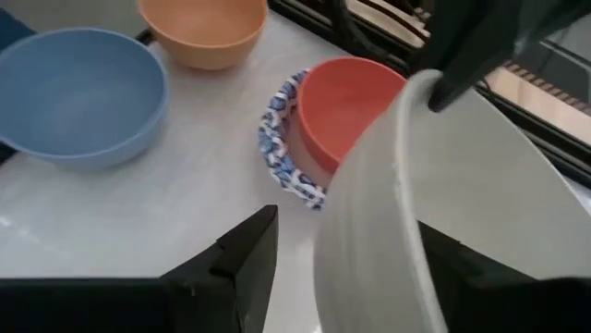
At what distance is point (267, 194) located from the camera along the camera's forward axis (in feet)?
1.19

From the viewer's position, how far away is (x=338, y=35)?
1.511ft

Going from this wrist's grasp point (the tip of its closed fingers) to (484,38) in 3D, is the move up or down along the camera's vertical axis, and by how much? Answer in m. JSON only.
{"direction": "up", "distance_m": 0.077}

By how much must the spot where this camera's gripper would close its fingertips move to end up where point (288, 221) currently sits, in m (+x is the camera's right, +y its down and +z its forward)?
(-0.023, 0.044, 0.246)

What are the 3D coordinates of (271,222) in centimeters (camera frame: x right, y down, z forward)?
(-0.8, 1.6, 8.9)

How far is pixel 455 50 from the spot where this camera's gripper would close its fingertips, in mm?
106

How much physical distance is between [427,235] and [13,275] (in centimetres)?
37.6

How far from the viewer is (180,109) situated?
0.38 meters

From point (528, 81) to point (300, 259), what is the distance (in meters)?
0.55

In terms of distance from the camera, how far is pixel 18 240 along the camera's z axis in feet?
0.96

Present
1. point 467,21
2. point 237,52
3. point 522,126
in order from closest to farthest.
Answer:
point 467,21, point 237,52, point 522,126

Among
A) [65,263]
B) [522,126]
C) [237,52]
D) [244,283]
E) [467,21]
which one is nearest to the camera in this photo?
[244,283]

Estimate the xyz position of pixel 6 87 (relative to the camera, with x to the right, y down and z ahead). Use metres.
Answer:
(-0.268, -0.074, 0.271)

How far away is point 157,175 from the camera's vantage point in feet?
1.13

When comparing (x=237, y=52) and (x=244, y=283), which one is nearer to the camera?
(x=244, y=283)

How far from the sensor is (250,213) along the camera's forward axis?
1.145ft

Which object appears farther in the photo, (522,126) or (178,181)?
(522,126)

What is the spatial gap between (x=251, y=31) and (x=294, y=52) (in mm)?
84

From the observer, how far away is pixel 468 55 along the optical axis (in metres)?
0.14

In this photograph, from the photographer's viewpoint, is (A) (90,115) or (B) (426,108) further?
(A) (90,115)

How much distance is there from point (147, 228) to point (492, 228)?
1.046 ft

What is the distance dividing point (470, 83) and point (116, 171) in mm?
352

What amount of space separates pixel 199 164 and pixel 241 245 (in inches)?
11.98

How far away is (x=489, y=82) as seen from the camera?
1.701 feet

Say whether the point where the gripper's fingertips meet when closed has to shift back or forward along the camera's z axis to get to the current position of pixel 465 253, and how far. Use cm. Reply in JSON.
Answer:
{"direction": "back", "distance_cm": 4.1}

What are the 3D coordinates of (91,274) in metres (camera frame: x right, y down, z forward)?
(-0.207, 0.105, 0.295)

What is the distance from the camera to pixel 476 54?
13.5 centimetres
